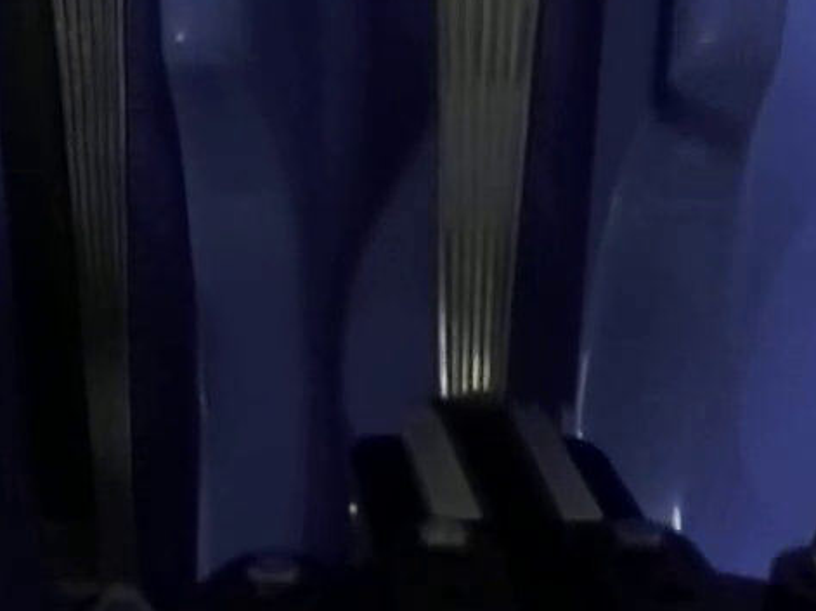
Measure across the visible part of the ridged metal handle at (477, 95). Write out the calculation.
Real span: about 1.2 cm
Opposite edges: (436, 92), (530, 99)
Span in pixels = sqrt((530 - 436)^2 + (99 - 92)^2) = 94 px
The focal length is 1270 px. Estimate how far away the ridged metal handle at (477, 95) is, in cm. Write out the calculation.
Depth = focal length * real span / span in pixels = 1270 * 1.2 / 94 = 16.2 cm
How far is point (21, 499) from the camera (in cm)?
24.7
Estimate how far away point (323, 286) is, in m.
0.22
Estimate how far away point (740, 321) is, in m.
0.21
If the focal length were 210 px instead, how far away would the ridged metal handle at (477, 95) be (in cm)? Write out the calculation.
Depth = focal length * real span / span in pixels = 210 * 1.2 / 94 = 2.7 cm
